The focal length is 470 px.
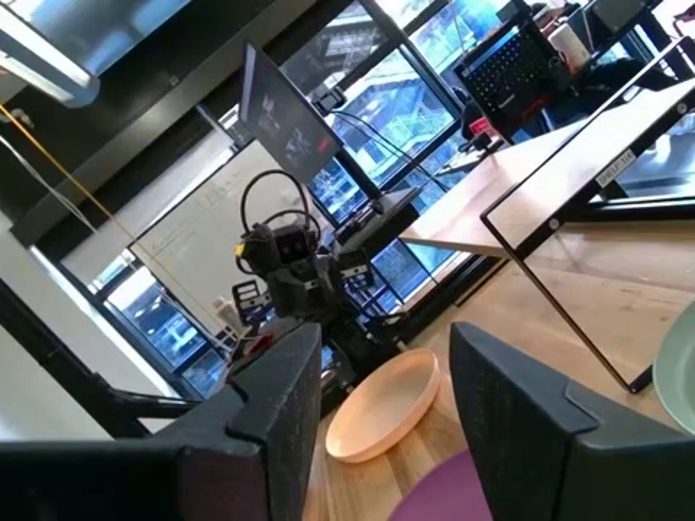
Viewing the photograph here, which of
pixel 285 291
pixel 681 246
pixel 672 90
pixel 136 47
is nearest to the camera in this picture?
pixel 672 90

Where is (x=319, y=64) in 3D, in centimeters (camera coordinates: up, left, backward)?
(121.9, 17.4, -292.1)

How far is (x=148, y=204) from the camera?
9.353ft

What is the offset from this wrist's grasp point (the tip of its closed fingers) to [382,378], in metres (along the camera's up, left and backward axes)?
(-0.157, -0.043, -0.591)

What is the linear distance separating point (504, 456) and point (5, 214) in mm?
3360

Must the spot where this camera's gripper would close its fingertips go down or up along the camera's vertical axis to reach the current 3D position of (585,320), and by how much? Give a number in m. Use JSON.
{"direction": "down", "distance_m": 0.042}

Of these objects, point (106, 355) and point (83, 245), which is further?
point (83, 245)

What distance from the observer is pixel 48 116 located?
271.4 centimetres

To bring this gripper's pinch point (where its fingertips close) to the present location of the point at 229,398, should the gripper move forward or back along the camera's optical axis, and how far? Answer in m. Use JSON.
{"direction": "back", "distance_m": 0.041}

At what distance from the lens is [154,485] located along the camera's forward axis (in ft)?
0.116

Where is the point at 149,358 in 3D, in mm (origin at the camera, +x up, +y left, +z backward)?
(-593, 1198, -2839)

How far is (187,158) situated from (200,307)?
3.909 feet

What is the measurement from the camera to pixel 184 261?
2.036 metres

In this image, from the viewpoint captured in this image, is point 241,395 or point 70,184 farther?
point 70,184

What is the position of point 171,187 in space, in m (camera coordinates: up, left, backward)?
(0.445, 1.070, -2.856)

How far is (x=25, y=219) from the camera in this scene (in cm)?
274.8

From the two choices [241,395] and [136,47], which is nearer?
[241,395]

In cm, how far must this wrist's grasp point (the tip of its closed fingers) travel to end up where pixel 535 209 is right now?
31.2

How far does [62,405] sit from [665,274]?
8.503 ft

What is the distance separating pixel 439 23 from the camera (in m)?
2.923

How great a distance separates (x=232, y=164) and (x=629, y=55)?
1995 millimetres

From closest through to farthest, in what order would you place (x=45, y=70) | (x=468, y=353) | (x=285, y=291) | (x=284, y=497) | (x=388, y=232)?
(x=284, y=497), (x=468, y=353), (x=285, y=291), (x=388, y=232), (x=45, y=70)

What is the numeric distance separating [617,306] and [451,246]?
170 mm

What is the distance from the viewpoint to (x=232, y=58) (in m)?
2.808

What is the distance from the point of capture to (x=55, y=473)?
35mm

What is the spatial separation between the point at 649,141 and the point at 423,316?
1.540 feet

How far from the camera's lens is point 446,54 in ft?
9.654
